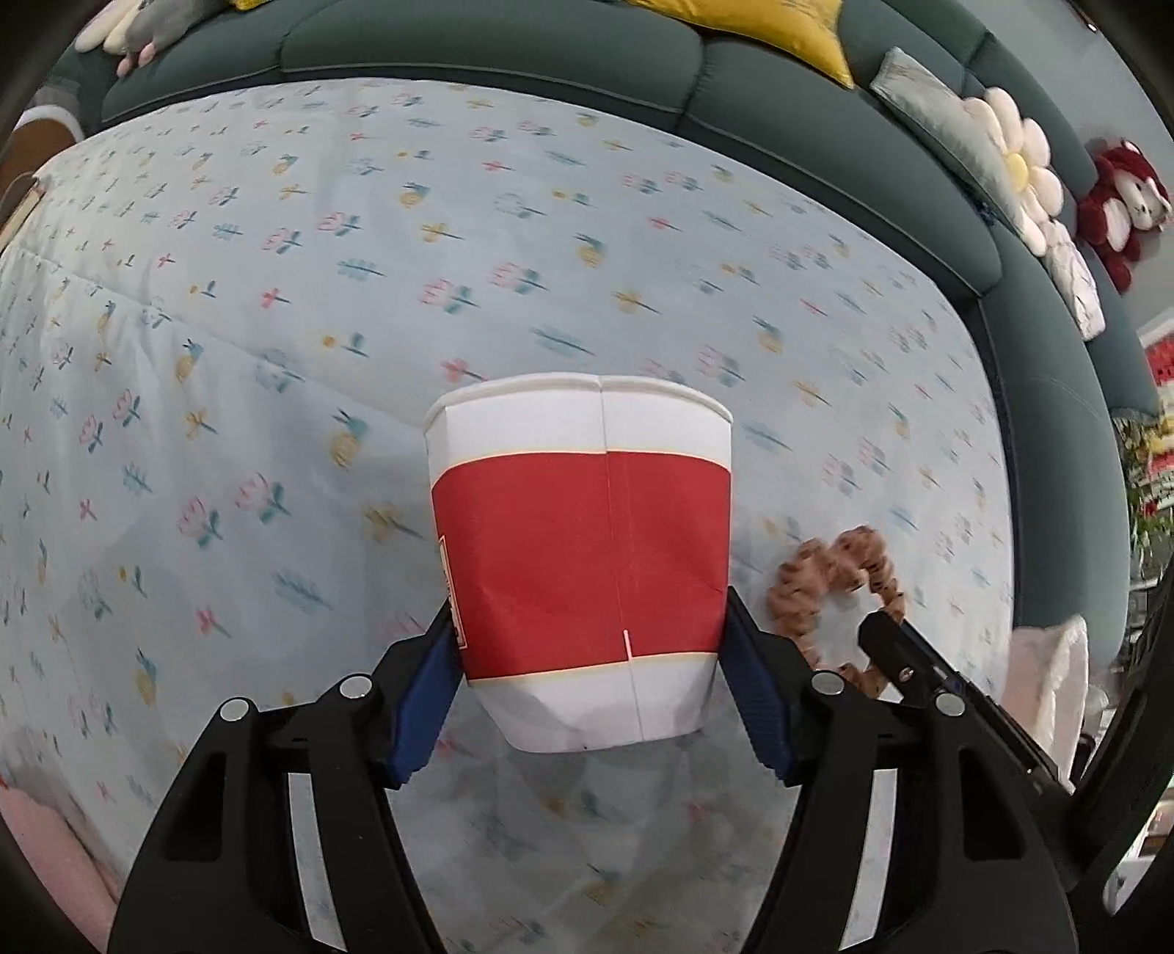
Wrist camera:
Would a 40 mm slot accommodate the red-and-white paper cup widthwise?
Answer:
No.
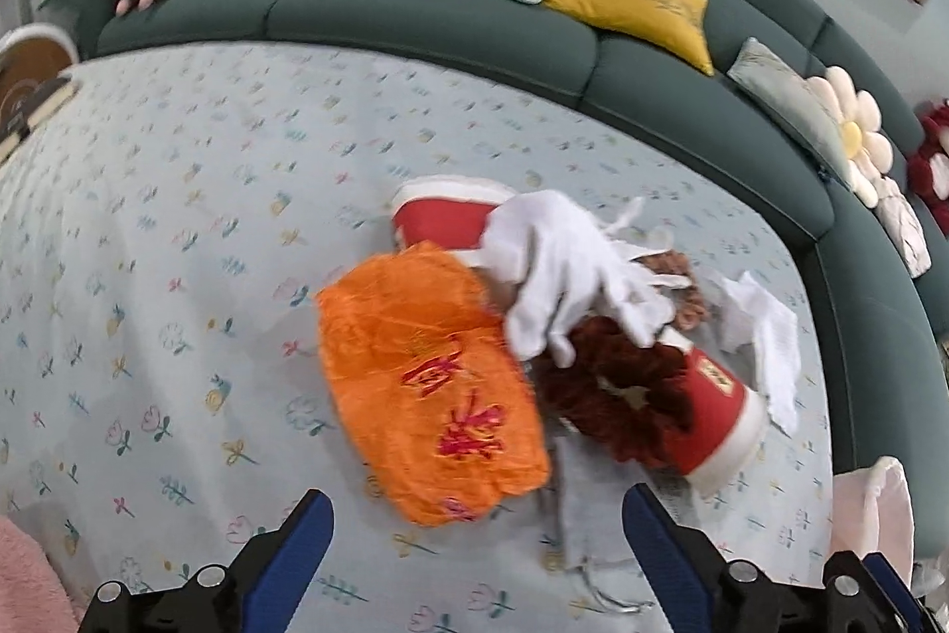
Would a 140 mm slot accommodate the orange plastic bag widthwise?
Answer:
Yes.
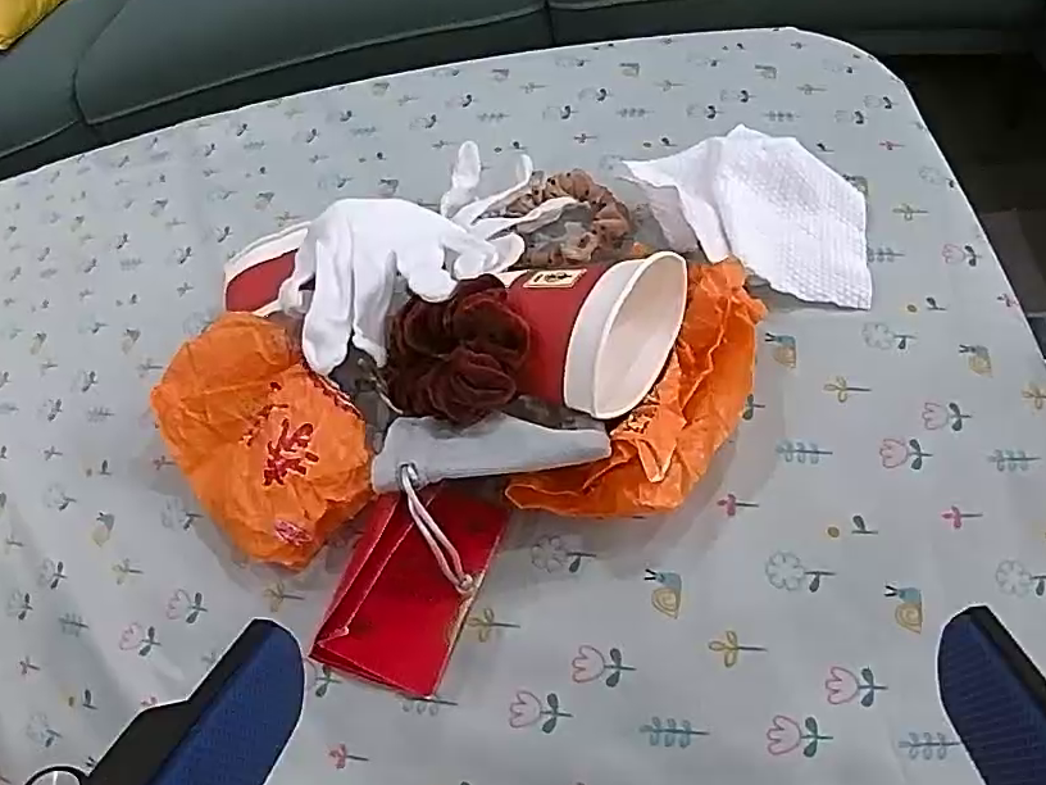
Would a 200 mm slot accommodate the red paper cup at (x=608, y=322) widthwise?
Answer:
Yes.
